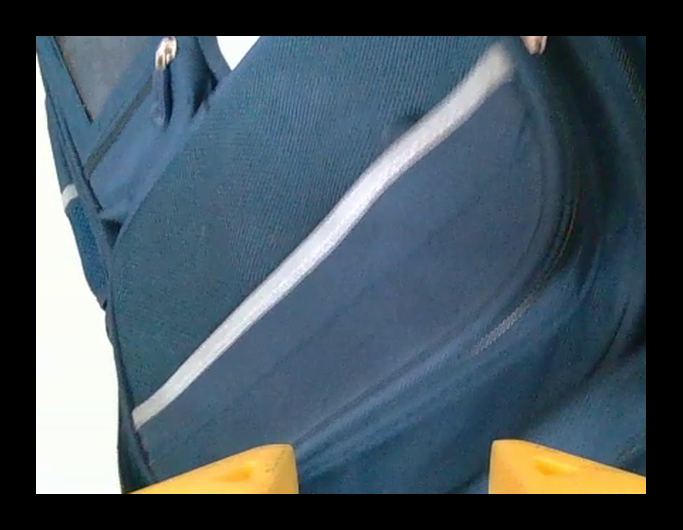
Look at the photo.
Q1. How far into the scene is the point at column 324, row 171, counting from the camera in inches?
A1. 8.1 inches

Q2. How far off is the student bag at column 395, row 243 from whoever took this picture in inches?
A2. 7.4 inches

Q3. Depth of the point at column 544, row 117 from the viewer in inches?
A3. 6.3 inches

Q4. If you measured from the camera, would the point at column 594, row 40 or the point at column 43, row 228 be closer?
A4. The point at column 594, row 40

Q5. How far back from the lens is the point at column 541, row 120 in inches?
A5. 6.3 inches

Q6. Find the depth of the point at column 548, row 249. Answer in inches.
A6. 6.5 inches

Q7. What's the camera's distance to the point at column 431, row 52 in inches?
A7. 7.0 inches

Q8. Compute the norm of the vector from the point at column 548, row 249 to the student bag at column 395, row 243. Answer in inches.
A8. 2.0 inches

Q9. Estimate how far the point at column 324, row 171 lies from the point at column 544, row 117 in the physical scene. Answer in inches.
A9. 3.2 inches

